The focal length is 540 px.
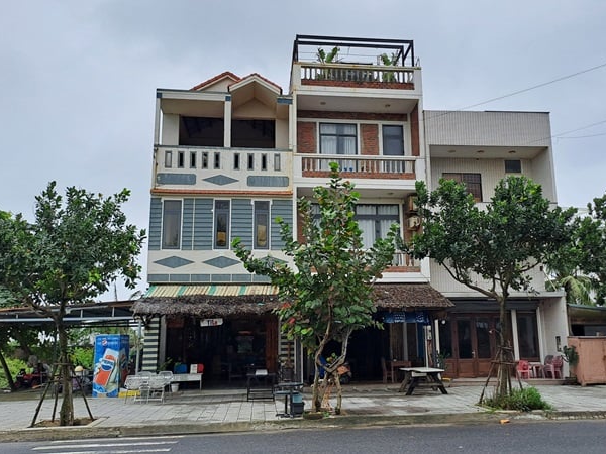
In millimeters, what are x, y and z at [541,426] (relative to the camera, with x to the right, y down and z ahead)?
(4760, 3976, 10506)

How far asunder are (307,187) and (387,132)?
415 cm

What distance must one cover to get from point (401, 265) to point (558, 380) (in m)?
6.62

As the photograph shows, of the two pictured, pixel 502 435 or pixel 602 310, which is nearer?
pixel 502 435

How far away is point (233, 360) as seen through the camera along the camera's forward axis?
18.8 meters

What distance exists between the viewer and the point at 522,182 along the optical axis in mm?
12904

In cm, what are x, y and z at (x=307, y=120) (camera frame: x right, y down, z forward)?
(18, -396, 2005)

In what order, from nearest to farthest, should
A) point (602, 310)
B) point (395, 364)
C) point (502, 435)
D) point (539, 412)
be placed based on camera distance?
1. point (502, 435)
2. point (539, 412)
3. point (395, 364)
4. point (602, 310)

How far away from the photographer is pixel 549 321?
1994 centimetres

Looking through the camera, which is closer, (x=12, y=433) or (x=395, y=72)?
(x=12, y=433)

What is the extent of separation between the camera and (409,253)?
14.2 m

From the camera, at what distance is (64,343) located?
38.1 ft

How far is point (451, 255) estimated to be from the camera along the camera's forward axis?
43.1 feet

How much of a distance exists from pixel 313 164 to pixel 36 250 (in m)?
9.78

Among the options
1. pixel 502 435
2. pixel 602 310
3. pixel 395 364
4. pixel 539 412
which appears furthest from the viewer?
pixel 602 310

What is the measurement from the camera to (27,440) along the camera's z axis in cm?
1071

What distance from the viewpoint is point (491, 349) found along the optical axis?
1993cm

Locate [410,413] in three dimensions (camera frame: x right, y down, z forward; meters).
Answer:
(2.40, 4.15, 11.92)

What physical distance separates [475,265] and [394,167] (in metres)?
6.01

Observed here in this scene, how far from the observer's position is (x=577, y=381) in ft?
57.8

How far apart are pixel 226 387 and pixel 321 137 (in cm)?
937

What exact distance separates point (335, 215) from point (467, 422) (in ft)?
17.2
